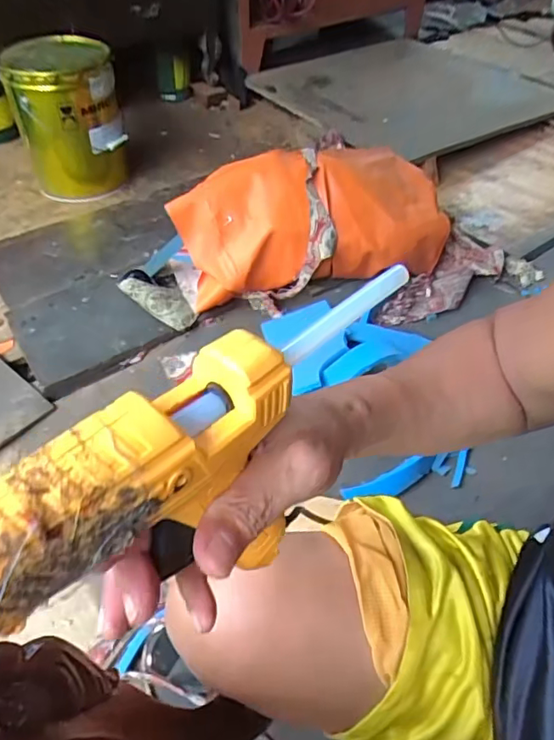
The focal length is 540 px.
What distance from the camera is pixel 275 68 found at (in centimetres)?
216.6

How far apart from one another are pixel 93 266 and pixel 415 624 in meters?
1.25

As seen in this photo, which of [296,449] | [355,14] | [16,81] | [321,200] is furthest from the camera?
[355,14]

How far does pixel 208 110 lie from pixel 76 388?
1.39m

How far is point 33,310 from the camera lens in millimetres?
1231

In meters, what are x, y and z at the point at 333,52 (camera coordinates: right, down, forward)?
(0.237, -1.334, 2.316)

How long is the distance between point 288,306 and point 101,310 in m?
0.42

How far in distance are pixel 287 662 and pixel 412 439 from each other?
164mm

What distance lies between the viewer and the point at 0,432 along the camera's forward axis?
99.0 centimetres

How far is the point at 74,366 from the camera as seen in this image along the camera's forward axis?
3.630 feet

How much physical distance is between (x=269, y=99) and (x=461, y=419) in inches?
81.50

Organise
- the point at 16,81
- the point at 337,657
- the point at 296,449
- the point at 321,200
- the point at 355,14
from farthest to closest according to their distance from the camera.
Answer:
the point at 355,14 > the point at 16,81 > the point at 321,200 > the point at 337,657 > the point at 296,449

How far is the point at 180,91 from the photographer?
2.20 metres

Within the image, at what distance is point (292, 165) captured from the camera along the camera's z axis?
1122 millimetres

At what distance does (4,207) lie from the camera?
163.0cm

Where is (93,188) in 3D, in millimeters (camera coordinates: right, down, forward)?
(-575, -568, 1710)

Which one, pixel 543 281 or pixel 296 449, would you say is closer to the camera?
pixel 296 449

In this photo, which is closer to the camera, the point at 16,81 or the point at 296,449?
the point at 296,449

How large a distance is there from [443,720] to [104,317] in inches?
39.96

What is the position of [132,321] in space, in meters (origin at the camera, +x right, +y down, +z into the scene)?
(-0.315, -0.106, 1.179)

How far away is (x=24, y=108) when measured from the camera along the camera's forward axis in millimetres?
1493

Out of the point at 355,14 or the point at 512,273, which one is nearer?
the point at 512,273

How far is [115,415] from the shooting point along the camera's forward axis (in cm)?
17.8
